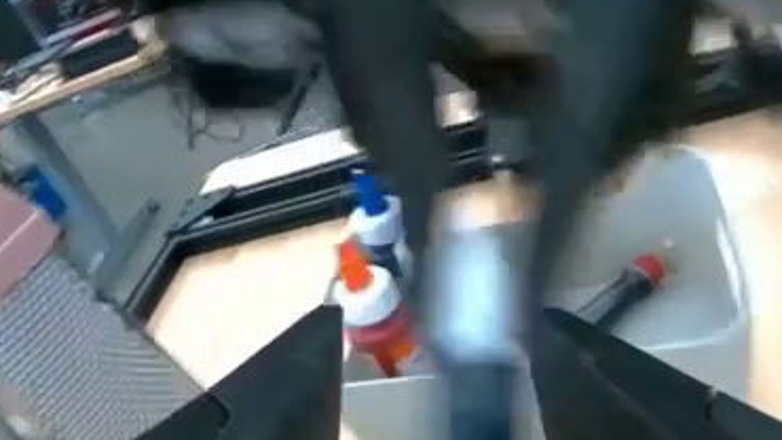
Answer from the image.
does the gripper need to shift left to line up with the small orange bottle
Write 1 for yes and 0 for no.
1
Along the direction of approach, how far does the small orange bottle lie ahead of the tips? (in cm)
18.2
